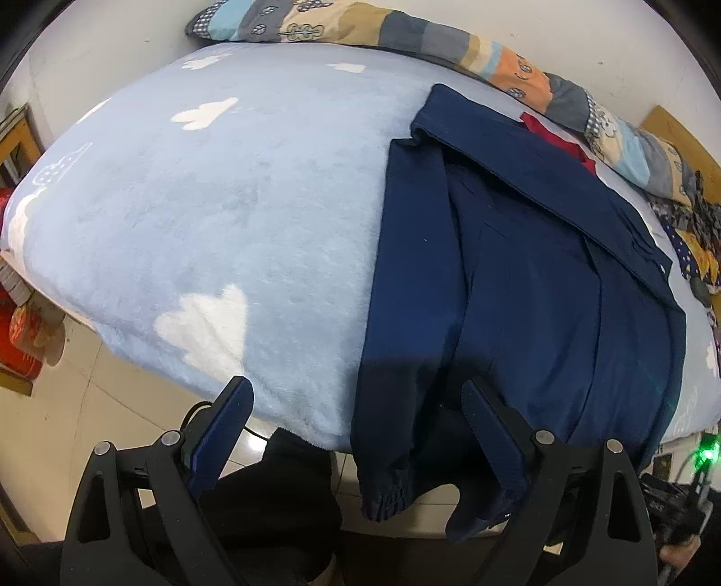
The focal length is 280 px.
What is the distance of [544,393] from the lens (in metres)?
0.156

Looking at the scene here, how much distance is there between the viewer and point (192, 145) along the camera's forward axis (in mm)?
218

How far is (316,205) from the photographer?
18.9 cm

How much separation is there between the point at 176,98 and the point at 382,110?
13.37 inches

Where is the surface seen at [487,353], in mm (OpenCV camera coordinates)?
(77, 31, 150)

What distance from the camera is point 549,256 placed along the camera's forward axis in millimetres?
189

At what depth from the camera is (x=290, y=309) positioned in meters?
0.162

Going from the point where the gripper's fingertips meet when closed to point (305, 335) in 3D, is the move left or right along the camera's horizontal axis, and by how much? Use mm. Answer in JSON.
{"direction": "left", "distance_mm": 30}

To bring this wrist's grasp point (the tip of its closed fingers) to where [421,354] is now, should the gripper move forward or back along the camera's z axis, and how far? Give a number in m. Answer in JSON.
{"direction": "forward", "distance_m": 0.022}

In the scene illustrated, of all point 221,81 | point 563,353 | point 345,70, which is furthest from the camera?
point 345,70

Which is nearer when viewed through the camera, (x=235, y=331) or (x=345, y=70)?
(x=235, y=331)

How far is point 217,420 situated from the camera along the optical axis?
0.250ft

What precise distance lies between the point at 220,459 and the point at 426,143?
279 mm

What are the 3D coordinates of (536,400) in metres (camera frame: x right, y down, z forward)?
(0.122, 0.068, 0.153)

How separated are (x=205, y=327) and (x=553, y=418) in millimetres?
246

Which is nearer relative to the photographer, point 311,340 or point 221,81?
point 311,340

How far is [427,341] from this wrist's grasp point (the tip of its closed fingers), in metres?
0.048

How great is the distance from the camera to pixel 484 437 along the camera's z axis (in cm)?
8.3

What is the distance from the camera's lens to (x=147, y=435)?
23.64 inches

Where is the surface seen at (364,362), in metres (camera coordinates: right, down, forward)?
(0.004, 0.034, 0.154)

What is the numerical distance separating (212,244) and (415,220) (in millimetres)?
140

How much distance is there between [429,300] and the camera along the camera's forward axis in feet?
0.523

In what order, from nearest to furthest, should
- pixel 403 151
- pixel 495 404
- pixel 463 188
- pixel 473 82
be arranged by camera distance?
pixel 495 404 < pixel 463 188 < pixel 403 151 < pixel 473 82

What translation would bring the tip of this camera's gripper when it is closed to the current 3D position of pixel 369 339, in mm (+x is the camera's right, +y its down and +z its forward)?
(7, -13, 27)

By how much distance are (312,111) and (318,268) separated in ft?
0.745

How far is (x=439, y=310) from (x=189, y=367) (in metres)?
0.157
